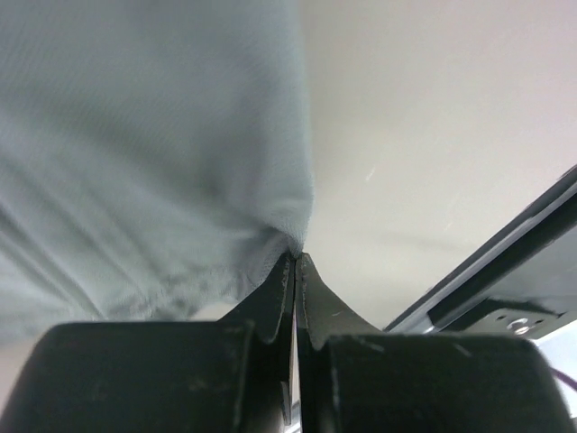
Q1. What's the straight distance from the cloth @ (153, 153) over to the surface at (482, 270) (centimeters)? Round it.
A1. 21

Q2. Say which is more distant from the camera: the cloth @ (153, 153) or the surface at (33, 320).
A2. surface at (33, 320)

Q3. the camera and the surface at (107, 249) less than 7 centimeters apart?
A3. No.

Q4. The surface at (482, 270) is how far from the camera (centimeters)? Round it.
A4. 22

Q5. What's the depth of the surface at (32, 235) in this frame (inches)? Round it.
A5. 6

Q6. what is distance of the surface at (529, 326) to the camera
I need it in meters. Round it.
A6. 0.27

